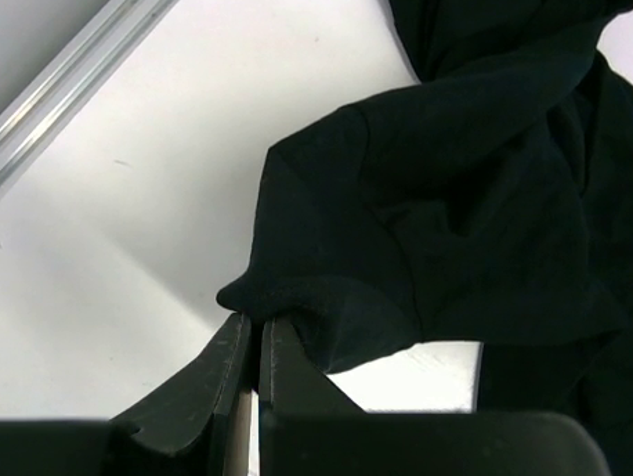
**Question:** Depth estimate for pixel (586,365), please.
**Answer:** 38.2 cm.

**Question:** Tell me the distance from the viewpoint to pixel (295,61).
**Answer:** 43.4 cm.

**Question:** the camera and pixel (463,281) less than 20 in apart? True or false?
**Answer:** True.

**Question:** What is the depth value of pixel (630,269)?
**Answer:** 40.8 cm.

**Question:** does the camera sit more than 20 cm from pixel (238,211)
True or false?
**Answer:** True.

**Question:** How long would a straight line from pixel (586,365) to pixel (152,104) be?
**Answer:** 36.9 cm.

